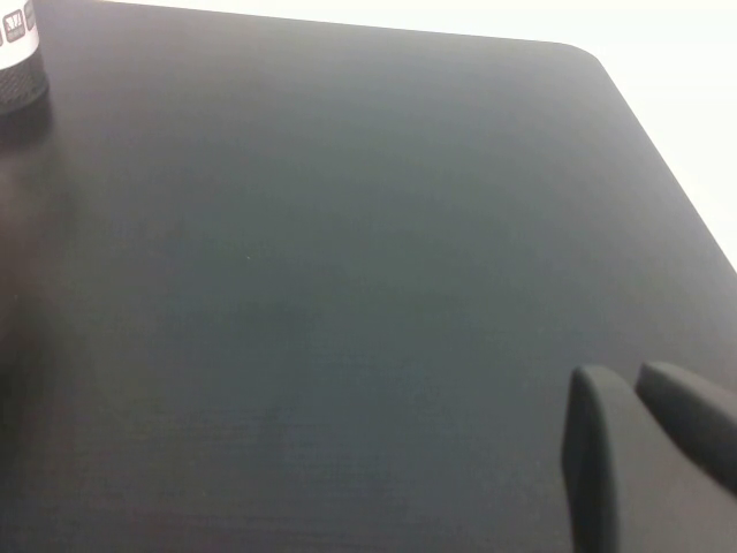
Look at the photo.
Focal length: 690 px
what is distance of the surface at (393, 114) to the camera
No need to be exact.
about 448 mm
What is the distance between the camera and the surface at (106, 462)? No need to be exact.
about 235 mm
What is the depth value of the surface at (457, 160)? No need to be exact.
about 420 mm
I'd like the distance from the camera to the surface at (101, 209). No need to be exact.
about 330 mm
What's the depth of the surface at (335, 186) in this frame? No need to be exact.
about 377 mm
